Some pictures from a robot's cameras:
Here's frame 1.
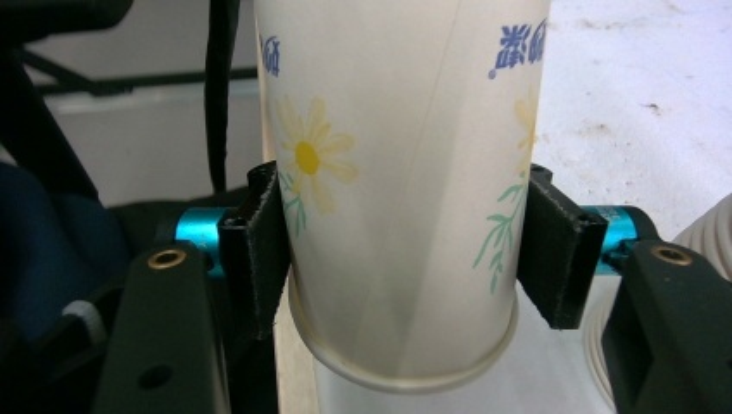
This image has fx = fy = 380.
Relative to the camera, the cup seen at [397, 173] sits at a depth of 7.2 cm.
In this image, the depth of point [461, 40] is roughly 6.3 cm.
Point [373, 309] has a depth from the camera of 8.3 cm.
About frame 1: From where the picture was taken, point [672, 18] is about 34.7 cm away.
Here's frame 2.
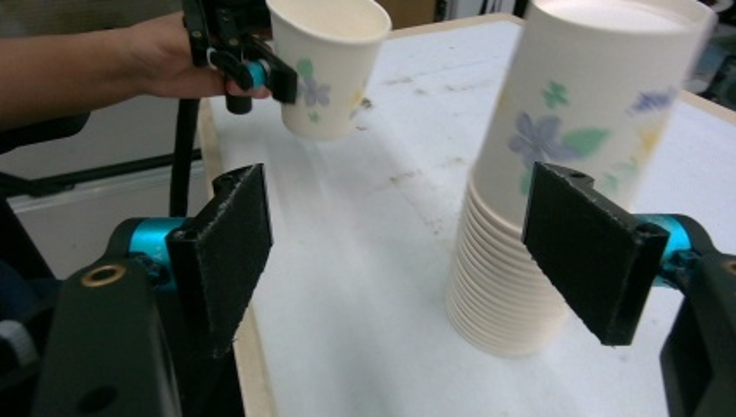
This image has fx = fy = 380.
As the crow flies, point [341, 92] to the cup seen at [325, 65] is 2.1 cm.
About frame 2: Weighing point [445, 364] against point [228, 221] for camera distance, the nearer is point [228, 221].
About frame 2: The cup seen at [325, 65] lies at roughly 21.5 cm from the camera.
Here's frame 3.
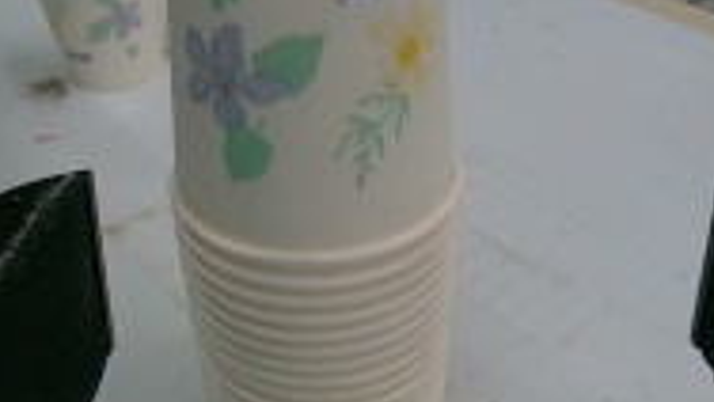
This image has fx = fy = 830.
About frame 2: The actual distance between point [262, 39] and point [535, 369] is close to 29.0 cm.
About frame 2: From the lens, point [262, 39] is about 28.6 cm away.
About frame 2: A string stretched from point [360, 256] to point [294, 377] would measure 9.5 cm.
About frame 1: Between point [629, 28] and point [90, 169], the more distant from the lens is point [90, 169].
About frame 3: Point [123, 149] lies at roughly 40.5 cm from the camera.
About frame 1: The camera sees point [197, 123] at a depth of 120.9 cm.
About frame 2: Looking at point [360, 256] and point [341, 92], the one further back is point [360, 256].
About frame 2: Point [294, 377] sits 21.3 cm from the camera.
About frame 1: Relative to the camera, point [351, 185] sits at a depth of 7.5 cm.
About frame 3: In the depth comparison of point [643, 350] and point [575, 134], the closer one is point [643, 350].
